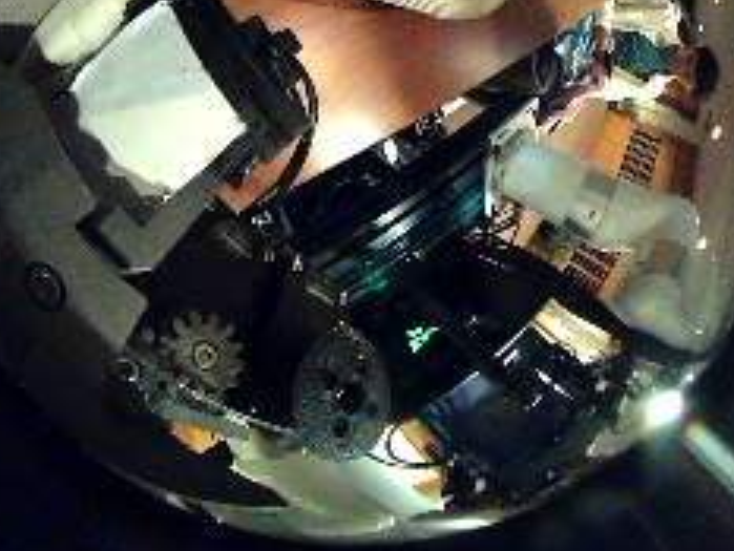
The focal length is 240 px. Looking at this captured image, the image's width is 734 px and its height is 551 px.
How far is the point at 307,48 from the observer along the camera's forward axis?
0.060 meters

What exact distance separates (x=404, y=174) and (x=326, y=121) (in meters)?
0.181

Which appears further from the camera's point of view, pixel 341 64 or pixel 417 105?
pixel 417 105

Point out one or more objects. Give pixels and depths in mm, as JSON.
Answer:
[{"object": "table", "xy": [417, 64], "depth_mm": 85}]

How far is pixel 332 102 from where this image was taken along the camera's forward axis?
0.084 m

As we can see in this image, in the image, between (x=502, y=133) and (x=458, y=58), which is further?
(x=502, y=133)

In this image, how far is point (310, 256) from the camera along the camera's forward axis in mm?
246

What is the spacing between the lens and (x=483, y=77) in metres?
0.112

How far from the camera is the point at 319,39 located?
0.191ft

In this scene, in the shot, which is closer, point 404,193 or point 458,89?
point 458,89

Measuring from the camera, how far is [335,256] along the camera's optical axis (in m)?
0.266

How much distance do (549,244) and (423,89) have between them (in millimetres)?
4764

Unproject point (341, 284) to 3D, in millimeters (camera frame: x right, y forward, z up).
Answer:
(-29, 309, -11)

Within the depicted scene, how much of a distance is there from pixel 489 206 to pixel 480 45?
291 mm

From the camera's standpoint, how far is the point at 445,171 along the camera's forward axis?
24.7 cm

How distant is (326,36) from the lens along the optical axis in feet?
0.191

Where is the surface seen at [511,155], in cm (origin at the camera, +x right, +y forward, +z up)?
(20.1, 27.3, 13.4)

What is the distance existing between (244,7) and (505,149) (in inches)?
13.23
